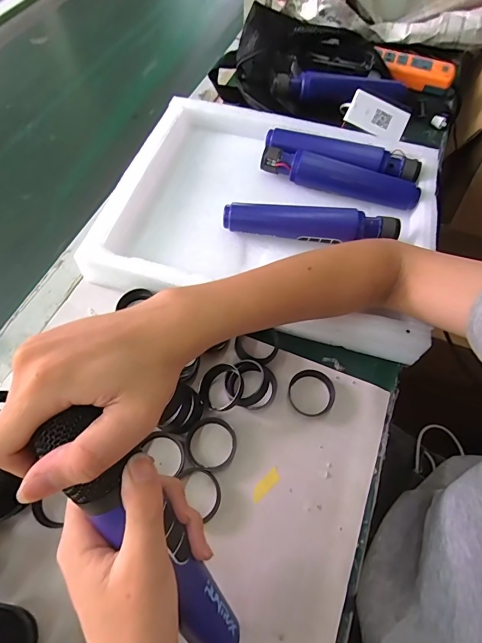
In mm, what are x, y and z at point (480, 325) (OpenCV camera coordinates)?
(179, 2, 279)

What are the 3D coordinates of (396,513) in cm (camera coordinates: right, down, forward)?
(17.7, 21.7, 43.0)

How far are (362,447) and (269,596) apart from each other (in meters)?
0.14

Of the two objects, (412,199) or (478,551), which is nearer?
(478,551)

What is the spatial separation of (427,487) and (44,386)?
0.42 meters

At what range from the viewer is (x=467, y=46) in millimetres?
647

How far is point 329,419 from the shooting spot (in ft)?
1.16

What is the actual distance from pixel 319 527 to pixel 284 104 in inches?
21.57

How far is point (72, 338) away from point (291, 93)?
1.622 feet

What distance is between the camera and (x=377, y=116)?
499 mm

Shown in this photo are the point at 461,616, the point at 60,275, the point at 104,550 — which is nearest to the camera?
the point at 104,550

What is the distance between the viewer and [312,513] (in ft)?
1.04

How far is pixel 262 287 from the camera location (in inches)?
11.03

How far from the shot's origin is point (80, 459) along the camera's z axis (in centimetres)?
17.9

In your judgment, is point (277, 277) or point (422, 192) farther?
point (422, 192)

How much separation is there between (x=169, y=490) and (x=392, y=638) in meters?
0.24

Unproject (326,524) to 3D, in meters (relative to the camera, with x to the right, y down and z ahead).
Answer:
(0.071, 0.168, 0.314)

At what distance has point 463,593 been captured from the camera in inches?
12.40

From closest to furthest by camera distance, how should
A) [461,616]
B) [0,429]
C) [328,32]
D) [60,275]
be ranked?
[0,429]
[461,616]
[60,275]
[328,32]

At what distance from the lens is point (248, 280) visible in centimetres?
28.2

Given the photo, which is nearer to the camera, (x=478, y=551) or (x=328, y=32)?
(x=478, y=551)

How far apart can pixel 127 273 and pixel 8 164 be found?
30.2 cm

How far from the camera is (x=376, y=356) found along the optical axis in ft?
1.27
